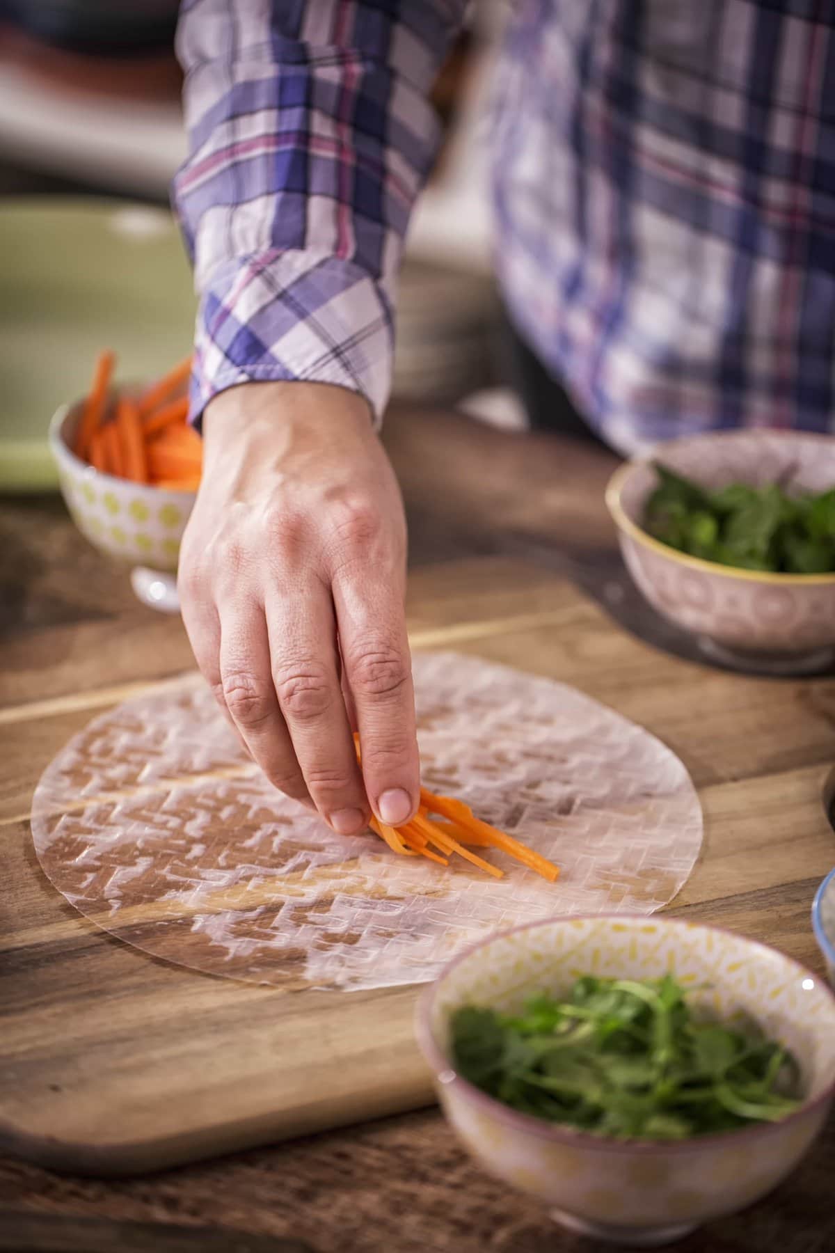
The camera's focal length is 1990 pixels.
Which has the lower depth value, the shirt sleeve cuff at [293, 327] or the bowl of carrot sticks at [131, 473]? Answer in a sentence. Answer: Between the shirt sleeve cuff at [293, 327] and the bowl of carrot sticks at [131, 473], the lens is nearest to the shirt sleeve cuff.
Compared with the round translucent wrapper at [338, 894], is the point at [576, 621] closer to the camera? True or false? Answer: False
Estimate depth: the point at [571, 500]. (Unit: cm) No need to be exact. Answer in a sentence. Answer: Measured from the camera, the point at [571, 500] is 99 cm away.
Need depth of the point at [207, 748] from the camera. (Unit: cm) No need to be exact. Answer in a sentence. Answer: The estimated depth of the point at [207, 748] from the camera is 77 cm.
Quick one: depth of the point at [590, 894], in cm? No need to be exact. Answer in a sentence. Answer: The camera sees the point at [590, 894] at a depth of 69 cm.
